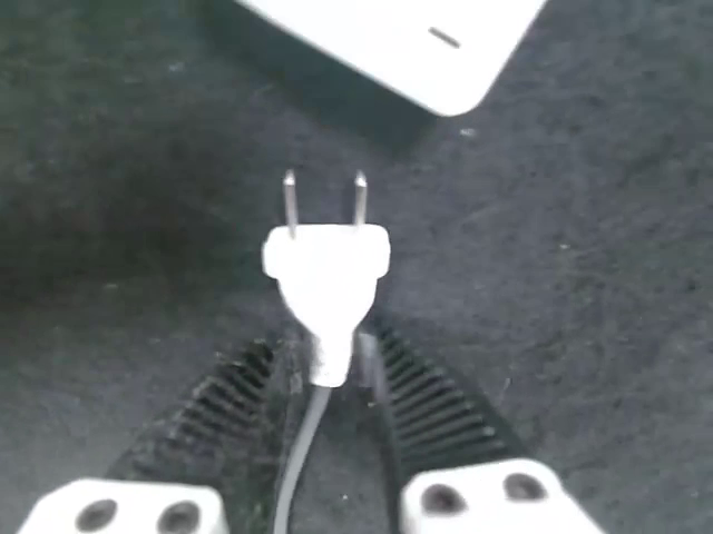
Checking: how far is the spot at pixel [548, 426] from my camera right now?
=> 12.8 cm
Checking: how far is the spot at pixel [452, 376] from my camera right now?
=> 10.2 cm
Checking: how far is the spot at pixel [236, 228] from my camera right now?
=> 10.5 cm
